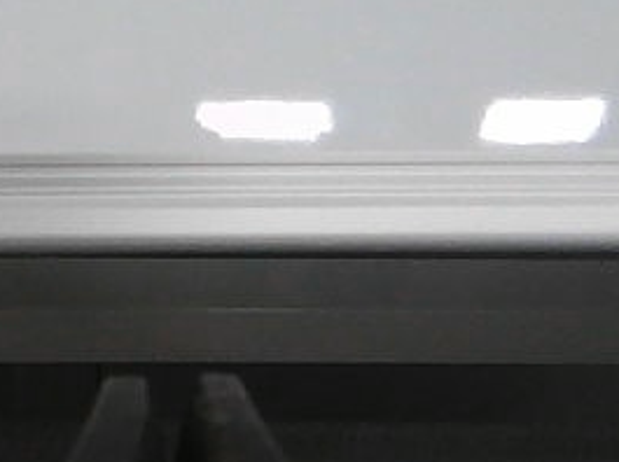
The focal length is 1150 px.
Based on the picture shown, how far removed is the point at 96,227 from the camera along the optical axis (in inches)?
9.01

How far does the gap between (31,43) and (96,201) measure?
35 millimetres

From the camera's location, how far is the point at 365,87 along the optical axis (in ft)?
0.775

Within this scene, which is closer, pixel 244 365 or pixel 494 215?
pixel 494 215

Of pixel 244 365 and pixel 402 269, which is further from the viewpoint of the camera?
pixel 244 365

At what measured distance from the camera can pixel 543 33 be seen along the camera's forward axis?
0.240m

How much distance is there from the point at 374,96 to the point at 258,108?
0.079 feet

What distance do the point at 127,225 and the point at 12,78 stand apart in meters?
0.038

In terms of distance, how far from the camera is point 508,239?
0.239m

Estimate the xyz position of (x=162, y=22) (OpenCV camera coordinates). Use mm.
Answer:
(-30, -42, 230)

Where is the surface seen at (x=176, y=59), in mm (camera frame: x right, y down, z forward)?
(-27, -35, 231)

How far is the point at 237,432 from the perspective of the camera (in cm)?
10.0

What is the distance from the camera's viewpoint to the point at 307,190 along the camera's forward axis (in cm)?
23.6

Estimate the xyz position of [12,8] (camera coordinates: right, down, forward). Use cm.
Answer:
(-6.0, -4.5, 22.6)

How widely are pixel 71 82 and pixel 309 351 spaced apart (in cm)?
8.2

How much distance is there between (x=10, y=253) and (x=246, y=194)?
0.049m

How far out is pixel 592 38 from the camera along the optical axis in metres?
0.241

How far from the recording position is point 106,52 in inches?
9.03

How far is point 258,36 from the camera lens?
0.233 meters
